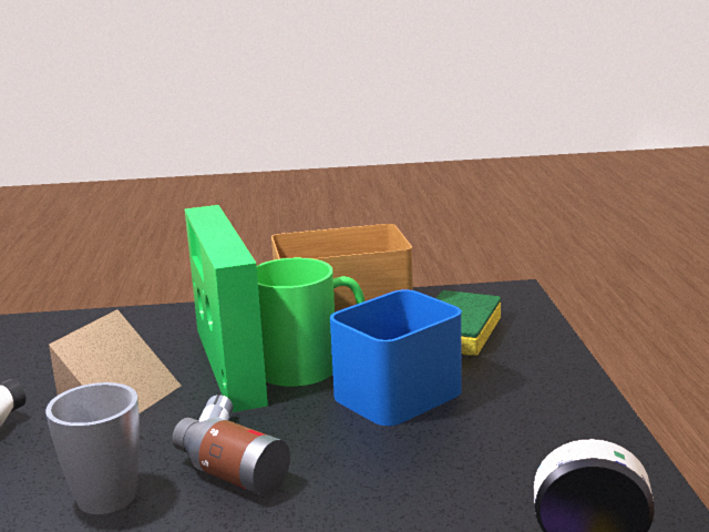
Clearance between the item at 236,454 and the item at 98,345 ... 10 centimetres
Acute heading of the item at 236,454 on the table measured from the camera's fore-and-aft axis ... 53 deg
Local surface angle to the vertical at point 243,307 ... 0 deg
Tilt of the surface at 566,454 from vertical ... 61 deg
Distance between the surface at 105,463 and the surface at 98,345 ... 23 centimetres
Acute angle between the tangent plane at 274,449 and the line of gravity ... 1 deg
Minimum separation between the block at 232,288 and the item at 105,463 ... 13 centimetres
